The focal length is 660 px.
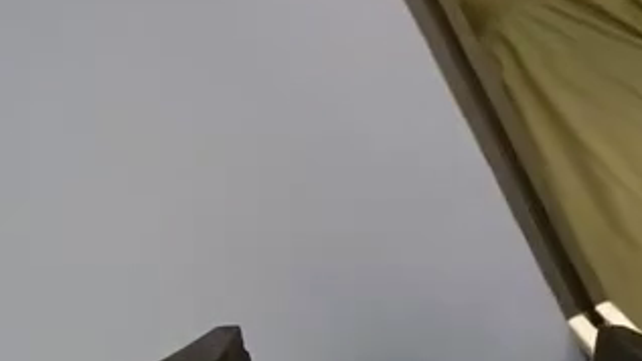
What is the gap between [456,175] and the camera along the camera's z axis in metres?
0.25

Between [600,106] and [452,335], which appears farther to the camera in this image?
[600,106]

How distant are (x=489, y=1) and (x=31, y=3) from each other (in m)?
0.27

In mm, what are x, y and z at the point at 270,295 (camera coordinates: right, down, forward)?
(-18, 41, 235)

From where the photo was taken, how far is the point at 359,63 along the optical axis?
262mm

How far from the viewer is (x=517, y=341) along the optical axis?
0.23 meters

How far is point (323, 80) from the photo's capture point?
259 millimetres

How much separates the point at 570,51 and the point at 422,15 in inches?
7.65

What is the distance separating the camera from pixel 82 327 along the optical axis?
0.23m

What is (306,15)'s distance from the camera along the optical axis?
266mm

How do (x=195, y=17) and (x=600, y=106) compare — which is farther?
(x=600, y=106)

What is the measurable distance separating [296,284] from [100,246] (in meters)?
0.07

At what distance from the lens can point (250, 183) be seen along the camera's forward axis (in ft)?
0.81

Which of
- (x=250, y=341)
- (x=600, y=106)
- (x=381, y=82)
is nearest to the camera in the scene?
(x=250, y=341)

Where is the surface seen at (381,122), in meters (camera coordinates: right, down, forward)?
(0.024, -0.022, 0.256)

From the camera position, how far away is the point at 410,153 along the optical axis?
0.831 feet

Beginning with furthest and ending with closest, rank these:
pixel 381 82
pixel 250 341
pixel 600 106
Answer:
pixel 600 106 > pixel 381 82 > pixel 250 341

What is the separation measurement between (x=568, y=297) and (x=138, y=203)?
0.531 ft

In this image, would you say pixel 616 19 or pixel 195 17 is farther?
pixel 616 19

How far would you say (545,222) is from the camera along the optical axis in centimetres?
24.6

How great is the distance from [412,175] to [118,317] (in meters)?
0.12

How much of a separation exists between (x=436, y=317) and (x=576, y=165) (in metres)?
0.22

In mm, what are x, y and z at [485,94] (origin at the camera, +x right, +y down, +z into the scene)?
(65, -34, 262)
